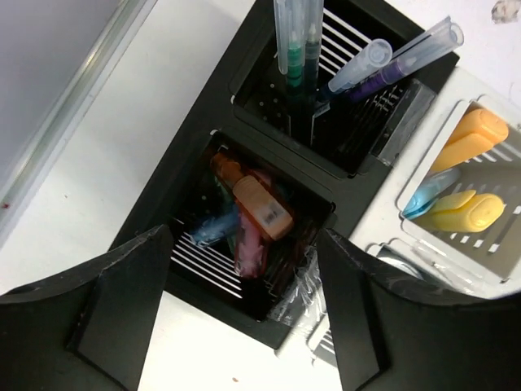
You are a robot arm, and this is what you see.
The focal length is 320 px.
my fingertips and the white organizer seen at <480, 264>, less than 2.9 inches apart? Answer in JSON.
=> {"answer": false}
